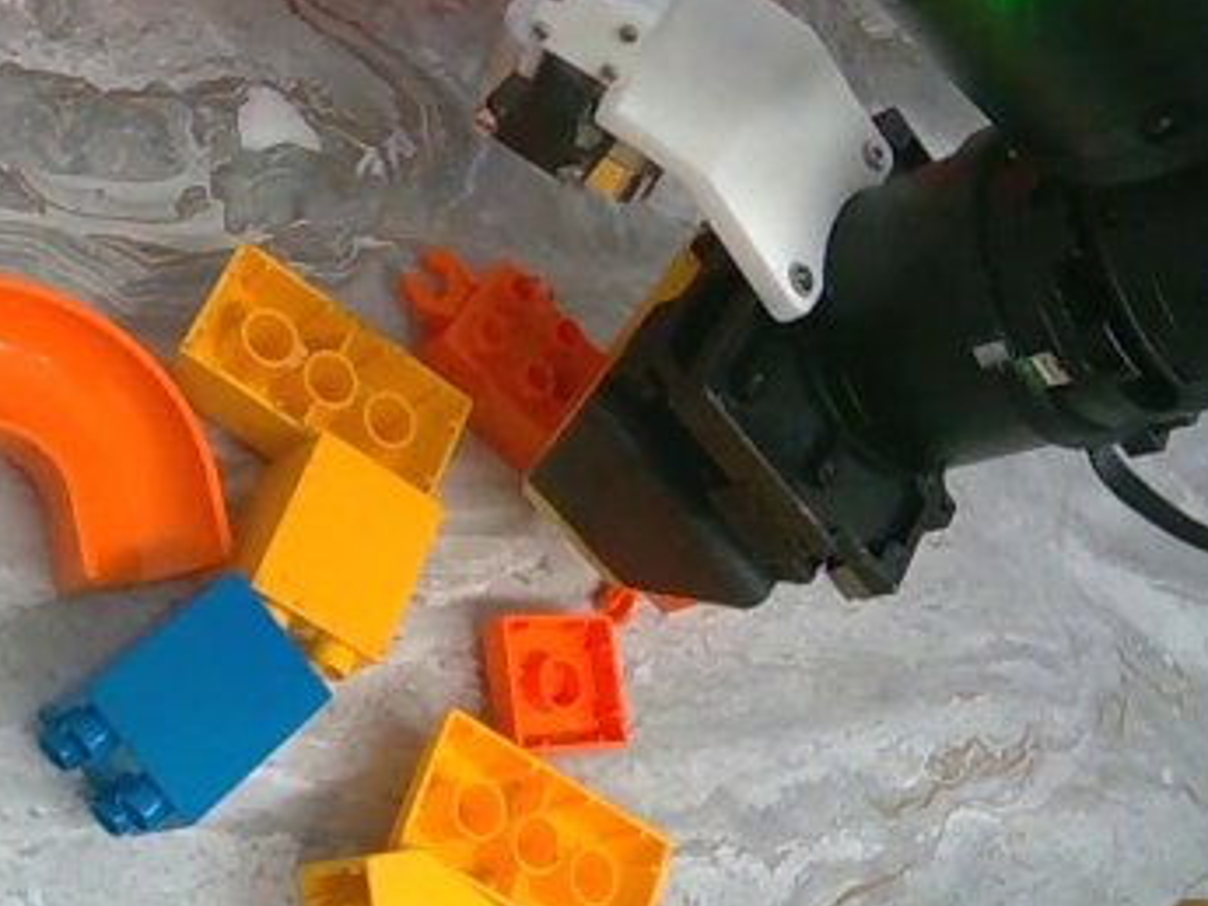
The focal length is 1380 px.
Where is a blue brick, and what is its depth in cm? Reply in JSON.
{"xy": [194, 704], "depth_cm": 25.2}
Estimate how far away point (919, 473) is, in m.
0.27
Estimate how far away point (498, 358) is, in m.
0.33
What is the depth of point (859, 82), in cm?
46.9
